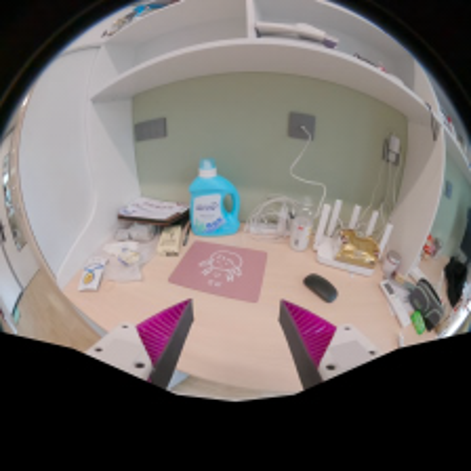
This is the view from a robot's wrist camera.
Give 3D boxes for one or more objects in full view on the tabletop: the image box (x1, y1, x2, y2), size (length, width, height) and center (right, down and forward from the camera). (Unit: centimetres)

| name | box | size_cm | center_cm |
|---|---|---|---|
| black computer mouse | [303, 273, 339, 303] | [9.9, 4.5, 2.7] | [23.4, 14.8, 45.4] |

